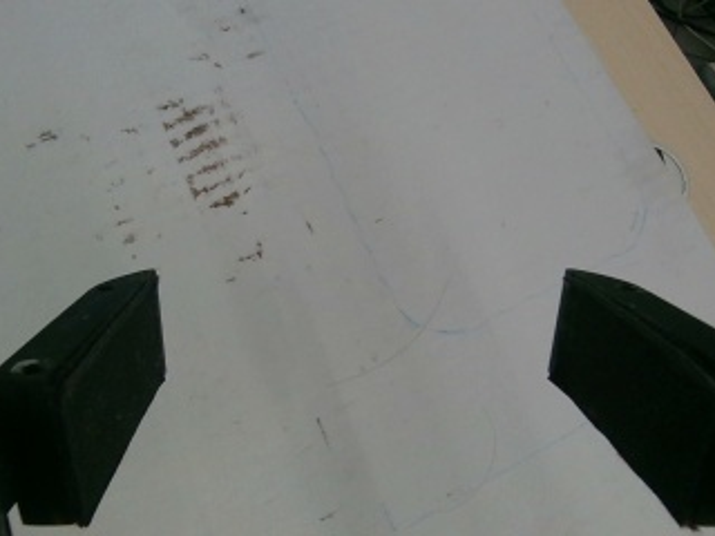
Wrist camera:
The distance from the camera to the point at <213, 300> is 0.246 meters.
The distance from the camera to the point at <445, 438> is 0.255 meters.
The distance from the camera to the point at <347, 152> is 0.282 meters.
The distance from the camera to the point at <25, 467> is 0.062 meters.
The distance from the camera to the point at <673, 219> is 0.317 meters.
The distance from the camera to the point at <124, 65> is 0.266 meters.
